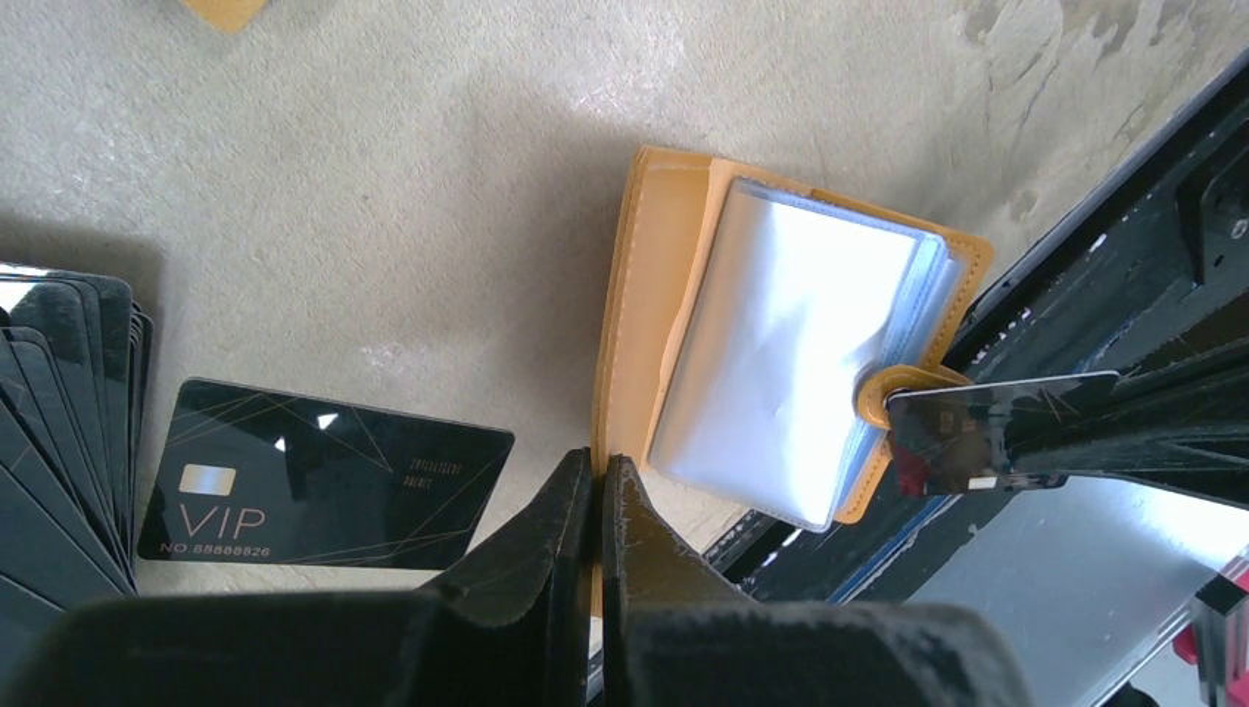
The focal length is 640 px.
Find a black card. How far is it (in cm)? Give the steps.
Position in the image: (301, 479)
Opposite edges: (161, 466), (477, 520)
Apparent span = sqrt((477 - 161)^2 + (520 - 466)^2) = 321 px
Actual span: about 8.4 cm
Distance = focal length * actual span / apparent span = 640 * 8.4 / 321 = 16.7 cm
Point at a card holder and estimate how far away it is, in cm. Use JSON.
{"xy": [678, 187], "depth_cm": 16.4}
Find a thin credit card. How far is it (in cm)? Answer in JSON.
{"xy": [961, 426], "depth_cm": 17.8}
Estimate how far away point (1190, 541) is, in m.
0.50
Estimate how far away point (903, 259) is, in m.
0.17
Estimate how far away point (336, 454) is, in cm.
16.9
